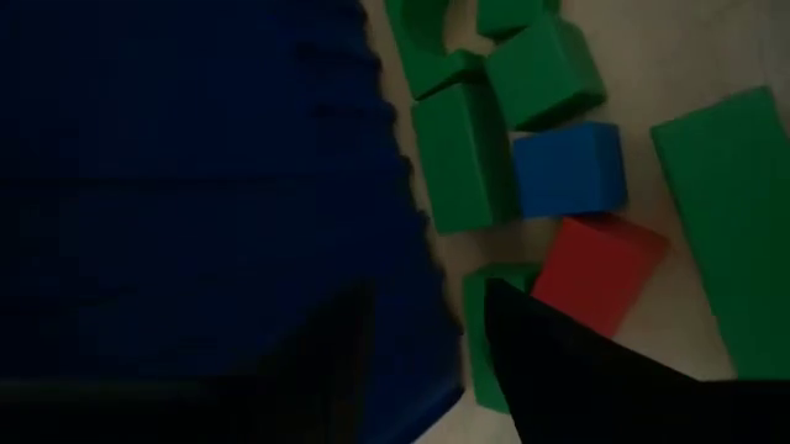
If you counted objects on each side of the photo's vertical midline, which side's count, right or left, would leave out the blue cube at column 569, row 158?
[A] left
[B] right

[A]

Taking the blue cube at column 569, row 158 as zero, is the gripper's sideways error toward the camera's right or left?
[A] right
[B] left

[B]

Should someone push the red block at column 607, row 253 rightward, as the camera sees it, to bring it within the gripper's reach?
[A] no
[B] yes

[A]

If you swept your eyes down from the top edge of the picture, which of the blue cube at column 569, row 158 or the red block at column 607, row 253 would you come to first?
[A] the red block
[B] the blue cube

[B]

